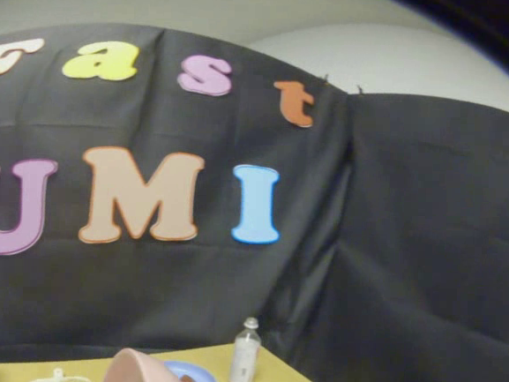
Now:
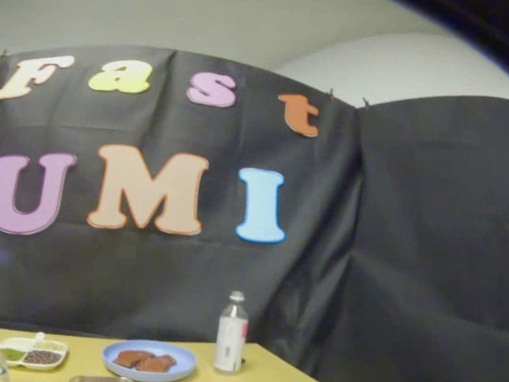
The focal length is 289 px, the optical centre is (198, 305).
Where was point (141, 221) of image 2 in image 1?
[136, 232]
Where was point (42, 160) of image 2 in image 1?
[17, 168]
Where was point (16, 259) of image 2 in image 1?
[2, 282]
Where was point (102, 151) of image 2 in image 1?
[88, 155]
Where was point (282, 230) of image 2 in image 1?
[277, 230]
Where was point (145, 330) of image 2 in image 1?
[146, 340]
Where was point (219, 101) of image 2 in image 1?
[213, 89]
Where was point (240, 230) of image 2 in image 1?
[236, 233]
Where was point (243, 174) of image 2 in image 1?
[238, 171]
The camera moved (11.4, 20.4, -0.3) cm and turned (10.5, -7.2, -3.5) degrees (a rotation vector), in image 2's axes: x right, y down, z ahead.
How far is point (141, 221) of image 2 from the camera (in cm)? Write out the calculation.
Match in image 1: (136, 232)
Lens distortion: too large to triangulate
Depth by eye ≈ 89.2 cm
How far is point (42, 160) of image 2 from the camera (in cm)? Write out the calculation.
Match in image 1: (17, 168)
Lens distortion: too large to triangulate
Depth by eye ≈ 75.5 cm
